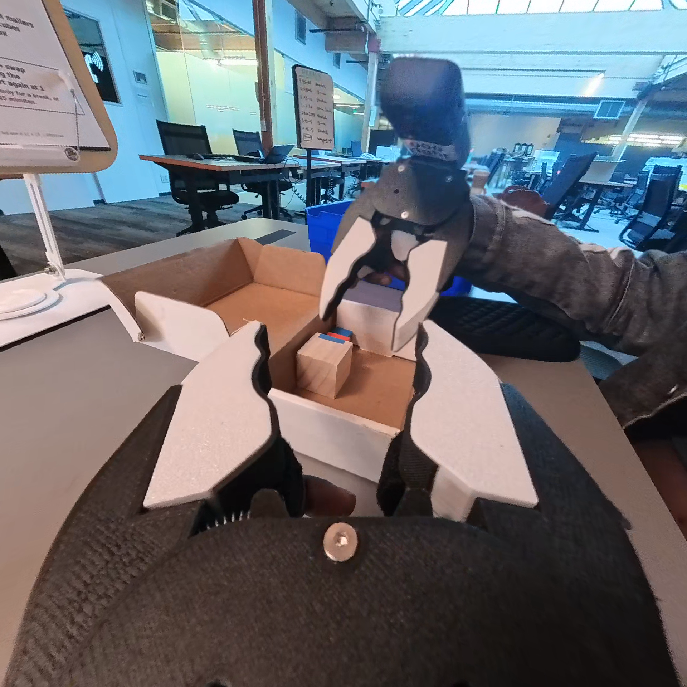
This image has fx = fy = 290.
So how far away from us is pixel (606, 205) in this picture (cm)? 492.8 centimeters, roughly.
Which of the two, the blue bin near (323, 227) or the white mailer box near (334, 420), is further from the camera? The blue bin, I'd say.
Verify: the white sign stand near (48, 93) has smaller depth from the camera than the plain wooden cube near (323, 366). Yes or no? No.
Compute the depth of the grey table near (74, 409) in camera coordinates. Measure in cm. Roughly 22.9 centimeters from the viewpoint.
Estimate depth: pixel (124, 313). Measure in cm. Close to 20.1 centimeters.
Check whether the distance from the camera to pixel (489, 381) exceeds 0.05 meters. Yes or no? Yes.
